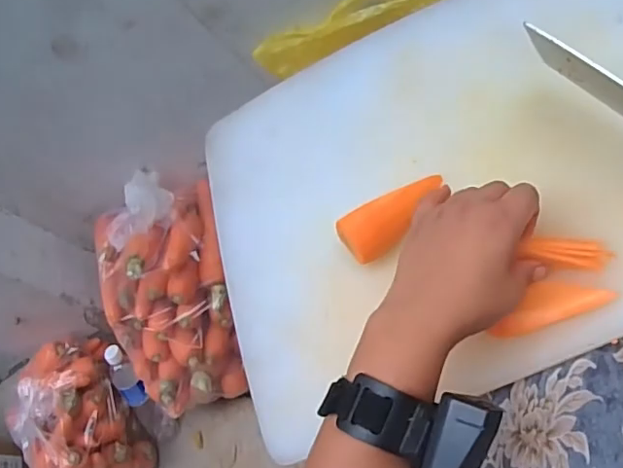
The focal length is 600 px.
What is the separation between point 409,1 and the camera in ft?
2.384

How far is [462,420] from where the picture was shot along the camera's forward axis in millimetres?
311

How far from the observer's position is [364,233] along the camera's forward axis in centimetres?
47.4

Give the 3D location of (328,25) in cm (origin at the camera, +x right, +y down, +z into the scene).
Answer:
(0.8, -27.5, 77.1)

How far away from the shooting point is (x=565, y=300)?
0.406 m

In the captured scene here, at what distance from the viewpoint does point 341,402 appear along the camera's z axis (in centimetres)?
33.9

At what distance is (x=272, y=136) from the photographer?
1.889ft

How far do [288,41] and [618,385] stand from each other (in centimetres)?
61.9

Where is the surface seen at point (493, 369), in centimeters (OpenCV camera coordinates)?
(13.4, 10.3, 42.6)

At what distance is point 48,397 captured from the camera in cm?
94.2

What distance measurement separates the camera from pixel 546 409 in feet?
1.317

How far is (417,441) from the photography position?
32.6cm

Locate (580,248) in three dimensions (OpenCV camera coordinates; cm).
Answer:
(19.2, 0.9, 39.8)
